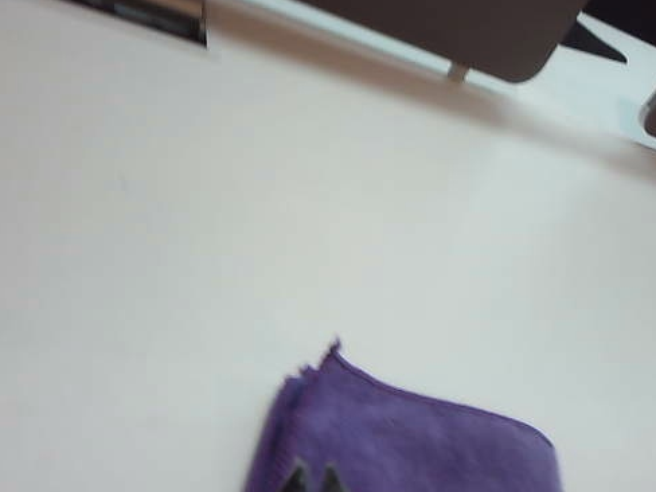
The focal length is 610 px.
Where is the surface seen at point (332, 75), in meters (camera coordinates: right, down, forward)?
(0.005, -0.170, 0.612)

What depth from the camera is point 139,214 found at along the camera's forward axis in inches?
14.12

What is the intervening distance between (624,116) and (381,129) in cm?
59.0

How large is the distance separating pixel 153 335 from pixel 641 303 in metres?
0.421

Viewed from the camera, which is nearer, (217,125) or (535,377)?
(535,377)

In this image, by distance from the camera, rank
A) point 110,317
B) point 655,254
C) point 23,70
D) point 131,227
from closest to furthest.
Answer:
point 110,317
point 131,227
point 23,70
point 655,254

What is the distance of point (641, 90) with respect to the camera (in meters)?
1.143

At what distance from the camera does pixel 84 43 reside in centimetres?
46.9

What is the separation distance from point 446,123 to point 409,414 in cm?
41.5

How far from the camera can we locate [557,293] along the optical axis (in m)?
0.476

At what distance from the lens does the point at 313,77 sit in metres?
0.591

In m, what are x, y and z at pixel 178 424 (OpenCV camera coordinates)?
(-0.065, 0.077, 0.271)

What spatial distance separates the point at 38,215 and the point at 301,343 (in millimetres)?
151

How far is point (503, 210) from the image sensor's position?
0.546 meters

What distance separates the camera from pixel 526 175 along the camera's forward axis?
2.057ft

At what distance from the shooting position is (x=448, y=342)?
1.247 ft

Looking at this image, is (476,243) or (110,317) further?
(476,243)

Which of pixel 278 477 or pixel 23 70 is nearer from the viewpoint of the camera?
pixel 278 477

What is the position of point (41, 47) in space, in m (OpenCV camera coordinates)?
(-0.198, -0.138, 0.442)

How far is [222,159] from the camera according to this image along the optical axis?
43.2 centimetres

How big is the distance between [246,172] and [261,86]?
13.3cm

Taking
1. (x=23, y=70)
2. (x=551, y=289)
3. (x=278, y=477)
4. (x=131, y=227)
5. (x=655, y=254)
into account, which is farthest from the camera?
(x=655, y=254)

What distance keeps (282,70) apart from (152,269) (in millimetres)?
303
